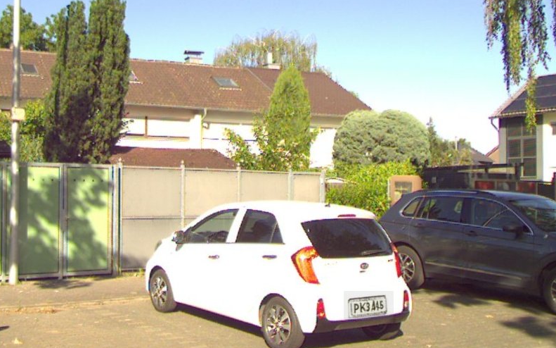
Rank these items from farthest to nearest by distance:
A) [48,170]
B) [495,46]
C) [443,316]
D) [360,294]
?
[495,46] > [48,170] > [443,316] > [360,294]

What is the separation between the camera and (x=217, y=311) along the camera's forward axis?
26.4 ft

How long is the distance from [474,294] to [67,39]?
8340mm

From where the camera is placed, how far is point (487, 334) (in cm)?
890

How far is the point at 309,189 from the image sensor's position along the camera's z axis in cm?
1515

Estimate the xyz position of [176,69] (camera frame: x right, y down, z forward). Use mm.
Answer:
(-5482, -5382, 36859)

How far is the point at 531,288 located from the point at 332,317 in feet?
15.1

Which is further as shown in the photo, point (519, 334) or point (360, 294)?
point (519, 334)

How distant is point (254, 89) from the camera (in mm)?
37122

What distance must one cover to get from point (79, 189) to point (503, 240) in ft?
21.7

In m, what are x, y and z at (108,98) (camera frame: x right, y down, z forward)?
(-3.15, -1.34, 12.54)

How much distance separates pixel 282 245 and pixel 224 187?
6.26 metres

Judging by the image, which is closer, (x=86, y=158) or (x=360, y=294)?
(x=360, y=294)

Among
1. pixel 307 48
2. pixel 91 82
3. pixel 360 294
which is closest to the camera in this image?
pixel 360 294

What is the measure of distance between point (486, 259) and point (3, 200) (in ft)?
24.2

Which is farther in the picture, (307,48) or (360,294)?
(307,48)

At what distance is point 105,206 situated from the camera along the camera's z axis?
1172 cm

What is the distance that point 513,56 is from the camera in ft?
42.6

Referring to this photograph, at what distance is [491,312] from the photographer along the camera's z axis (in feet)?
34.7

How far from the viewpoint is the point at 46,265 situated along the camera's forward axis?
10.9 meters

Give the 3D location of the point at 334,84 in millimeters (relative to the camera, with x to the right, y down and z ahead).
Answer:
(3019, -4907, 41083)

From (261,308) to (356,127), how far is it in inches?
836

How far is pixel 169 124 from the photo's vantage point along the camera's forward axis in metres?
32.7
